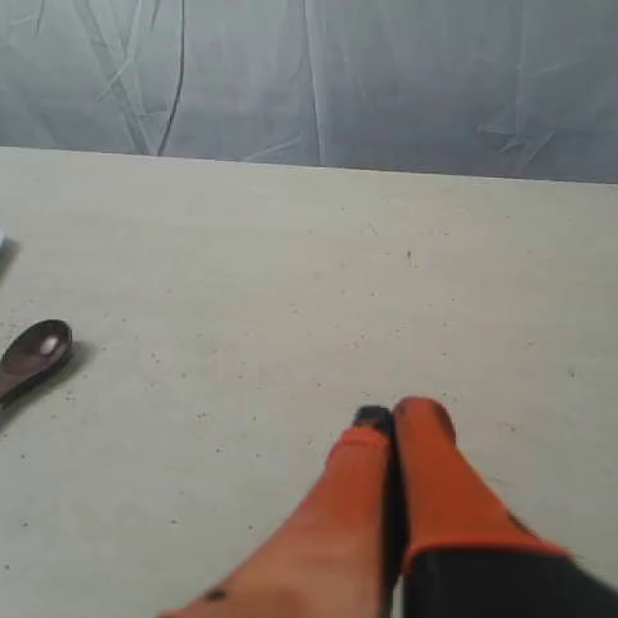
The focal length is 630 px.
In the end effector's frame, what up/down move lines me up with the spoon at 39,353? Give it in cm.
You'd move 11.4 centimetres down.
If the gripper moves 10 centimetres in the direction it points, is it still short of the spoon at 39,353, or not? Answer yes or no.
yes
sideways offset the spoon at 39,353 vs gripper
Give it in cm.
22.4 centimetres to the left, approximately.
